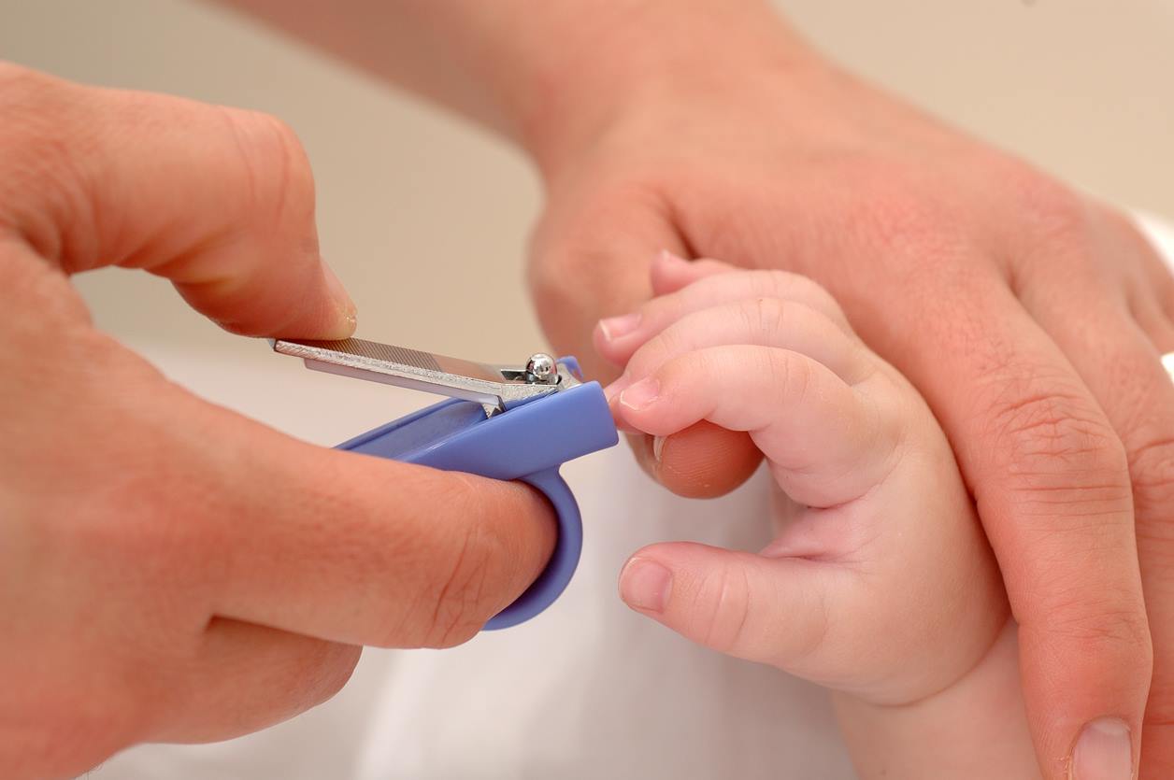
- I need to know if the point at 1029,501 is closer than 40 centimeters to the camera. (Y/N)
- Y
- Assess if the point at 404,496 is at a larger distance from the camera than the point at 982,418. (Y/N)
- N
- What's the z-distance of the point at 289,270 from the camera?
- 17.4 centimeters
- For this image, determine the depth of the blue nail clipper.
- 18.5 centimeters
